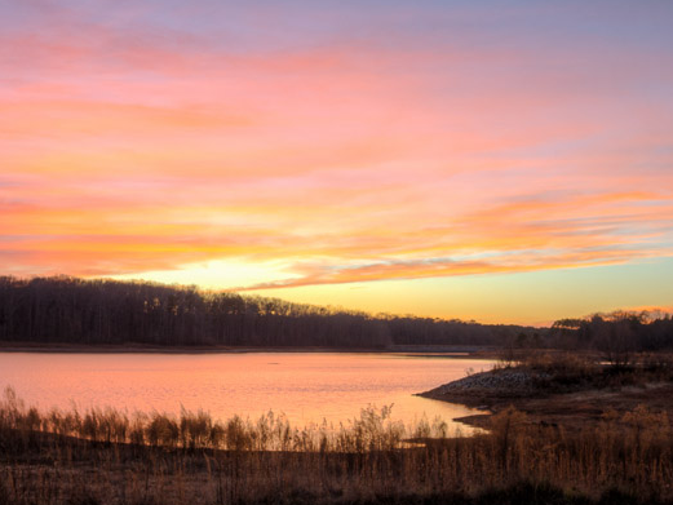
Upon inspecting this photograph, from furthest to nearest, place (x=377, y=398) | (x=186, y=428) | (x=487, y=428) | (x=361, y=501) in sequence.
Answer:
(x=377, y=398)
(x=487, y=428)
(x=186, y=428)
(x=361, y=501)

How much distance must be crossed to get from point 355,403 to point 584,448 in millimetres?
26301

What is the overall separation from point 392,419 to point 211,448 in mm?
13963

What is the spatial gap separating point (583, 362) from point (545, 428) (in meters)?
37.7

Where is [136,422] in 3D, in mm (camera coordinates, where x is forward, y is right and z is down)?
(25510, -6127, 5208)

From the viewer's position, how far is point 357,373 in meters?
78.7

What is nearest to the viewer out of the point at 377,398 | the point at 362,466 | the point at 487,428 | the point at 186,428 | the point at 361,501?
the point at 361,501

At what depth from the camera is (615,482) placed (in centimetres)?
1547

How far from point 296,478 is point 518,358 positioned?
56.8m

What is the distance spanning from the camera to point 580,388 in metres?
57.1

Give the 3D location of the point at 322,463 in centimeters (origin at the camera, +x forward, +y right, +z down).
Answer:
(1655, -30, 410)

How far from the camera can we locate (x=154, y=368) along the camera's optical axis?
78449 millimetres

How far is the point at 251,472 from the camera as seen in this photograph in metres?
15.6

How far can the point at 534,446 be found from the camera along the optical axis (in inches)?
767

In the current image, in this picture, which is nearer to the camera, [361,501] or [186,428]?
[361,501]

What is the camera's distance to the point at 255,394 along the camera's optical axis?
165 feet

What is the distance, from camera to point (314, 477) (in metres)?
15.0

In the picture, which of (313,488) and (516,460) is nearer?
(313,488)

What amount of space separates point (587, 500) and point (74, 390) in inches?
1543

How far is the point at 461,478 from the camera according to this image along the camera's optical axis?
50.5 feet

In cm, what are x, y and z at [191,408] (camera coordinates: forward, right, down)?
(3887, -674, 725)

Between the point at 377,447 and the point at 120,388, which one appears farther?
the point at 120,388

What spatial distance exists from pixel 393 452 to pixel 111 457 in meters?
7.97
